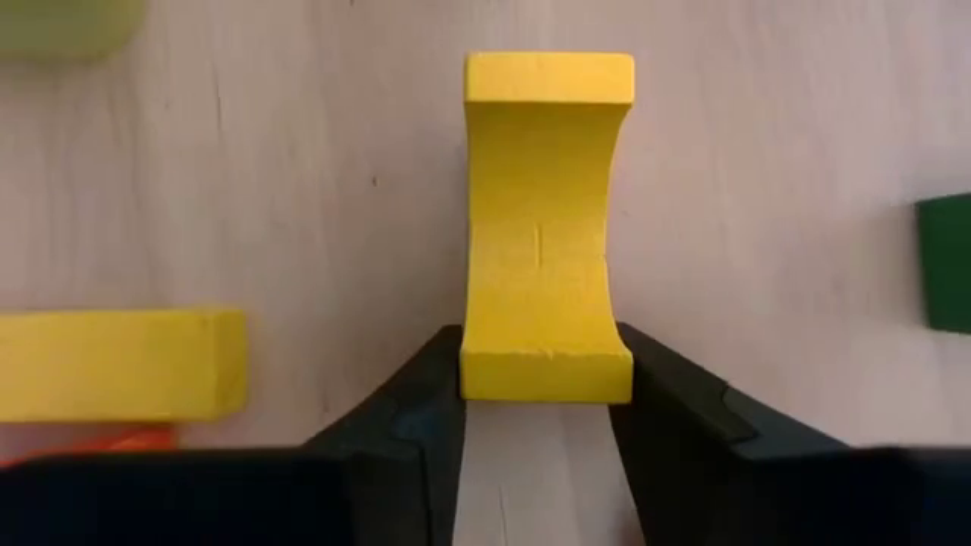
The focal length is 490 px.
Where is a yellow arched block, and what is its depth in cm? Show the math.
Pixel: (548, 99)
Edges: (546, 400), (548, 53)
Size in the image = √((548 − 546)² + (400 − 53)²) = 347 px
Actual size ≈ 5.9 cm
Depth = focal length × actual size / size in the image = 490 × 5.9 / 347 = 8.3 cm
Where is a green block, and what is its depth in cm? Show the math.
Pixel: (945, 211)
Edges: (943, 197), (943, 329)
Size in the image = 329 − 197 = 132 px
Actual size ≈ 3.1 cm
Depth = focal length × actual size / size in the image = 490 × 3.1 / 132 = 11.5 cm
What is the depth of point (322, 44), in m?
0.12
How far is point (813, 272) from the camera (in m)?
0.12
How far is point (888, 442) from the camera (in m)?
0.12
